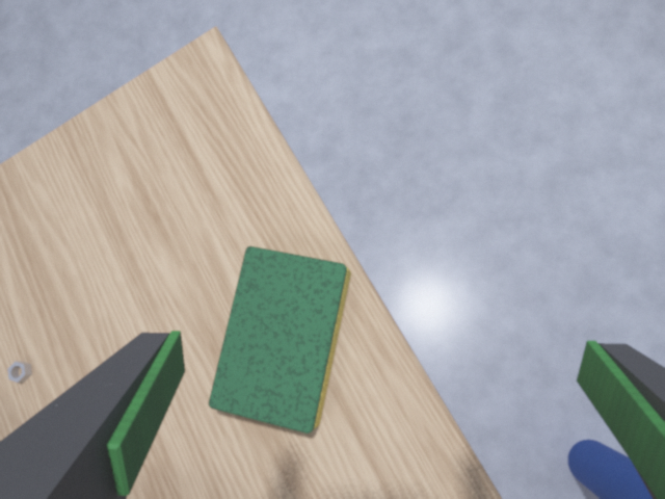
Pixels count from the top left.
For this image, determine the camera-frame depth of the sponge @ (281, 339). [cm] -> About 30.3 cm.
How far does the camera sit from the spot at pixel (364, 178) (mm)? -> Roughly 1210 mm.
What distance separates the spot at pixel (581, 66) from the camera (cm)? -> The camera is 117.3 cm from the spot at pixel (581, 66).
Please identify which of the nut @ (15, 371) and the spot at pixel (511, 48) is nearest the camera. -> That's the nut @ (15, 371).
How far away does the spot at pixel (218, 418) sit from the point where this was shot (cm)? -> That's 32.6 cm.
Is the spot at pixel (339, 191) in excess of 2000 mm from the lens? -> no
